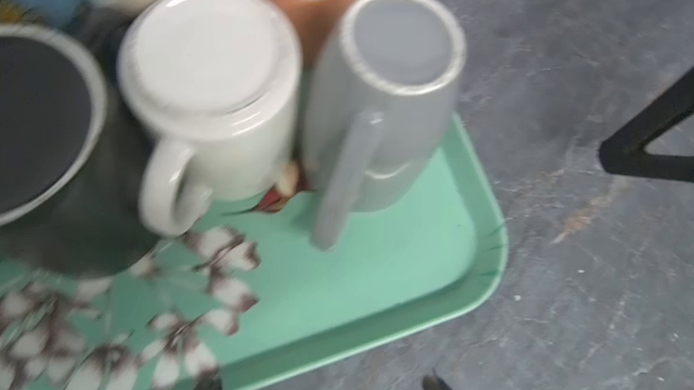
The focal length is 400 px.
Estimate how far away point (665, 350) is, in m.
0.24
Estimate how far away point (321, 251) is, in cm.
23.5
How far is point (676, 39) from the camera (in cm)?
32.7
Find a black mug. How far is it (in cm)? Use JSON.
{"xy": [1, 151], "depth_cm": 14.1}
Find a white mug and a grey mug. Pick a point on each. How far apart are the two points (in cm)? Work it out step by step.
White mug: pixel (210, 50), depth ≈ 18.2 cm
Grey mug: pixel (392, 62), depth ≈ 16.4 cm
Offset across the image ≈ 8.1 cm
Depth offset = 18.2 - 16.4 = 1.8 cm
Straight-line distance = sqrt(offset across the image^2 + depth offset^2) = sqrt(8.1^2 + 1.8^2) = 8.3 cm
